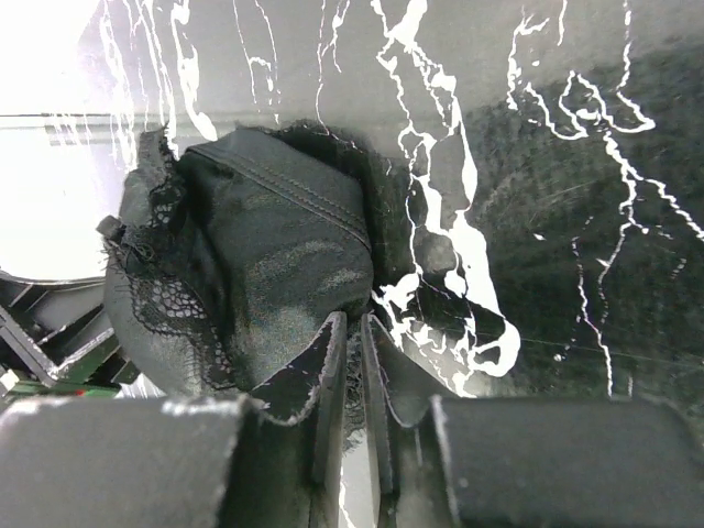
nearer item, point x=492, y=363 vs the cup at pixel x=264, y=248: point x=492, y=363
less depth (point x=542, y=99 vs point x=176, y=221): point x=542, y=99
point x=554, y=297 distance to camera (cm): 11.4
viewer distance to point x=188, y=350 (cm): 15.4
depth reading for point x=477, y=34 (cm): 11.1
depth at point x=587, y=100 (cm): 9.7
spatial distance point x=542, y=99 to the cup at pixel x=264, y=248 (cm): 10.3
